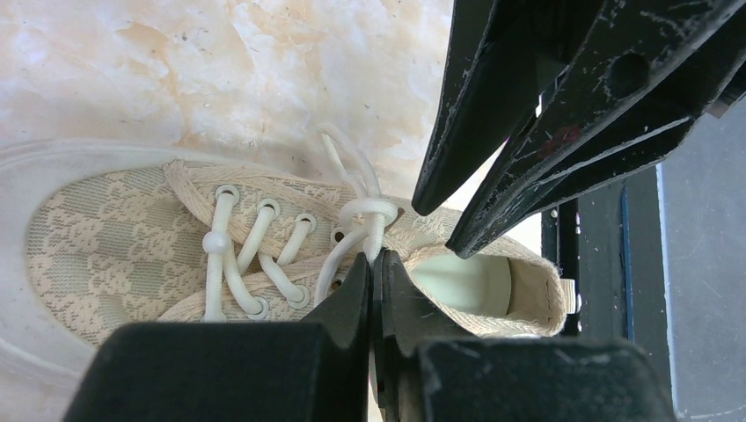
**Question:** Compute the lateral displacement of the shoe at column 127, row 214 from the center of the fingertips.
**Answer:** 3.6 inches left

